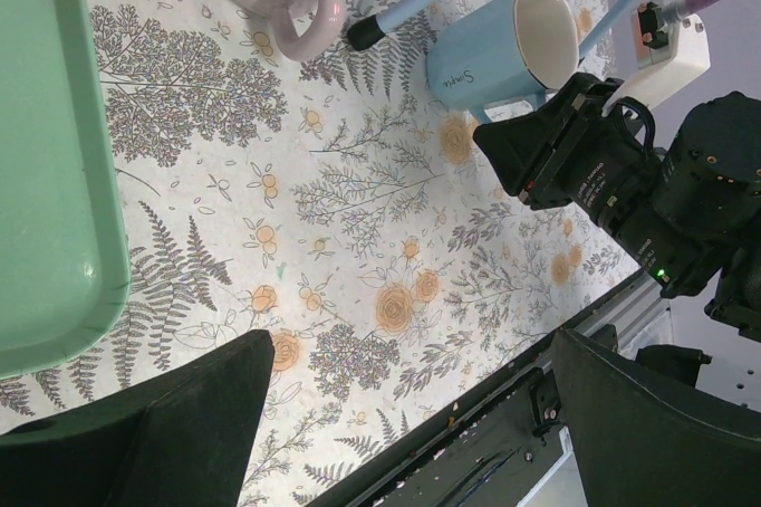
From the wrist camera's view, if the gripper slides left, is it moving away from or toward the light blue mug?
Answer: away from
Measured horizontally, which side edge of the photo is a shorter distance from the tray at (36, 242): left or right?
Answer: left
Compared with panning left, does panning the camera right carry less or more chance of the light blue mug blocking the middle of the view?
Answer: more
Which direction, right or left, would a camera pan that heads away from the tray at (36, 242)?
Answer: right
